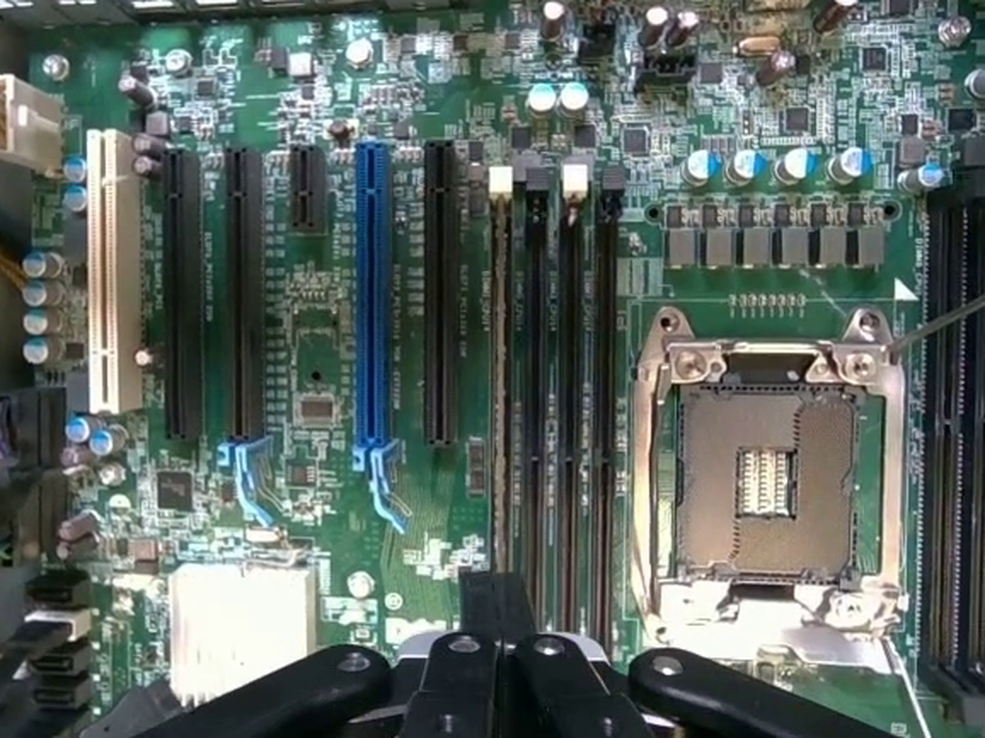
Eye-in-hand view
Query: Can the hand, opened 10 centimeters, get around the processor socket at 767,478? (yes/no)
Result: yes
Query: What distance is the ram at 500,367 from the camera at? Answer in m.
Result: roughly 0.203 meters
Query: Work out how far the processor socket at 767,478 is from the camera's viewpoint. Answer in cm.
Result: roughly 19.8 centimeters
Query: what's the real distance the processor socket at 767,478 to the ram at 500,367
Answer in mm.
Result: roughly 86 millimeters
